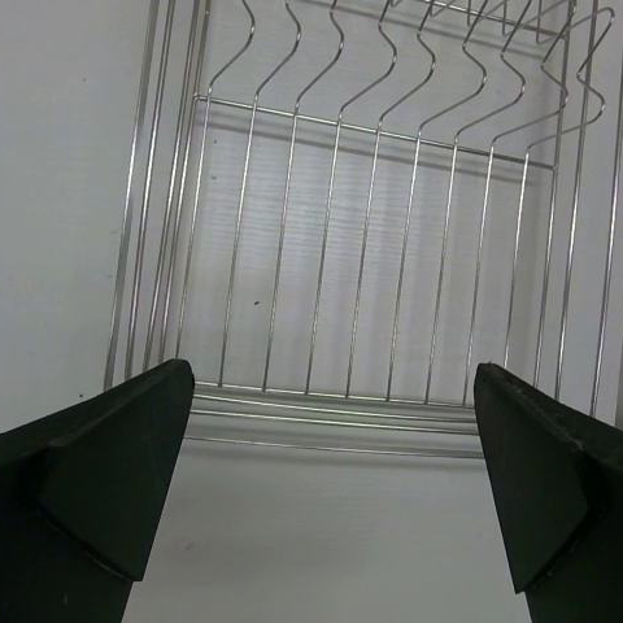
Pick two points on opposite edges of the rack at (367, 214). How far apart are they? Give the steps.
Real span ~ 40.2 cm
Edge pixels: (123, 229), (619, 229)
Span in the image = 619 - 123 = 496 px
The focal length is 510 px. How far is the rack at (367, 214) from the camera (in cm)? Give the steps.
Depth = focal length * real span / span in the image = 510 * 40.2 / 496 = 41.3 cm
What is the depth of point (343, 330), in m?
0.389
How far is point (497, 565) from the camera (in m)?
0.413
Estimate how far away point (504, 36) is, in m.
0.420
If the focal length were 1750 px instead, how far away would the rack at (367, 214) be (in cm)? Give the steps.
Depth = focal length * real span / span in the image = 1750 * 40.2 / 496 = 141.8 cm
